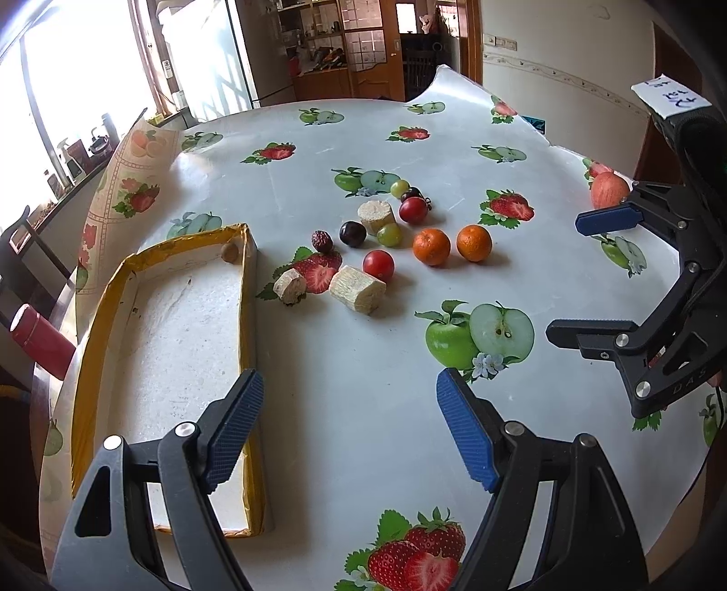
When you look at this picture and think about how far things are from the camera, which would you say is nearer, pixel [484, 436] or pixel [446, 468]? Answer in JSON. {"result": "pixel [484, 436]"}
When you look at this picture and think about how far things are from the camera, which would you say is nearer, pixel [543, 338] or pixel [340, 239]? Answer in JSON. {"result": "pixel [543, 338]"}
When you look at this picture and think about how far things are from the camera, which would you say is nearer, pixel [535, 172] or pixel [256, 306]? Answer in JSON. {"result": "pixel [256, 306]"}
What's the length of the vector from pixel [543, 338] to pixel [340, 239]? Measure in cm. Answer in JSON. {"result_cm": 22.8}
